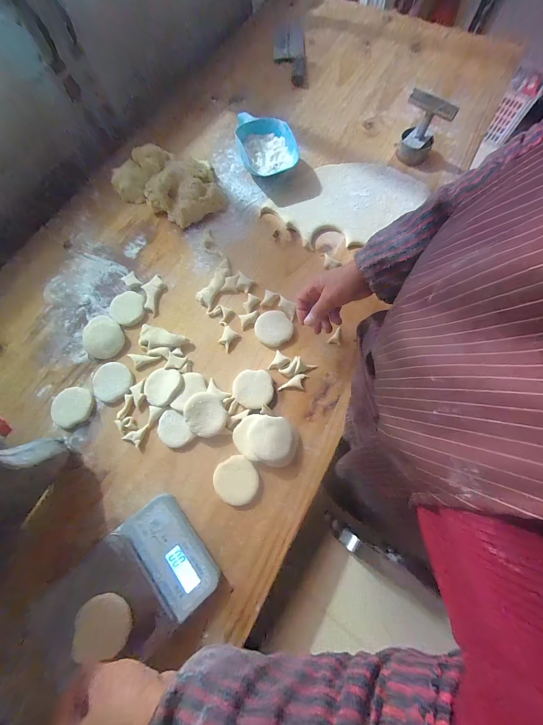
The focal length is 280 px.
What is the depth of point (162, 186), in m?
0.585
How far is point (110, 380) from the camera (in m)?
0.511
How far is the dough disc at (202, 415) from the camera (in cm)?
47.5
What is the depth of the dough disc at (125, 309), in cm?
55.7
